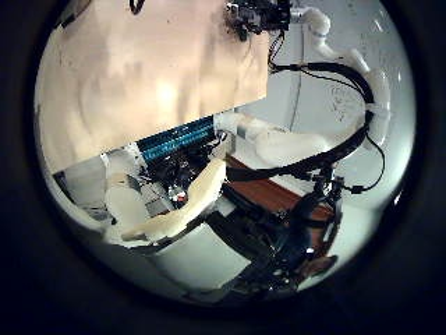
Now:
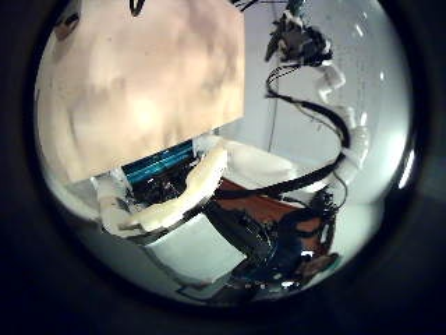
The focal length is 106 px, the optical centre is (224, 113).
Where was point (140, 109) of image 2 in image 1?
[157, 79]
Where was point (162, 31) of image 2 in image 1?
[181, 0]
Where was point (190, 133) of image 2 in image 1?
[209, 111]
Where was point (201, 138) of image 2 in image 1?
[222, 116]
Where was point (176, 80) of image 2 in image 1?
[197, 49]
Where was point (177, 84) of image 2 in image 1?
[198, 54]
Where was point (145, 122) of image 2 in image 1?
[163, 93]
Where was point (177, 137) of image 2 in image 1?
[197, 112]
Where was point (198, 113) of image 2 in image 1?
[220, 88]
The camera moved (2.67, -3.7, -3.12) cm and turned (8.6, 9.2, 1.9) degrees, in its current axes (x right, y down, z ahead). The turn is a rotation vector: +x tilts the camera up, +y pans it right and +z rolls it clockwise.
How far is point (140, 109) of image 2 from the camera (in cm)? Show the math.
In image 1: (157, 79)
Lens distortion: too large to triangulate
Depth by eye ≈ 25.0 cm
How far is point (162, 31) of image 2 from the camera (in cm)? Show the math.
In image 1: (181, 0)
Lens distortion: too large to triangulate
Depth by eye ≈ 25.0 cm
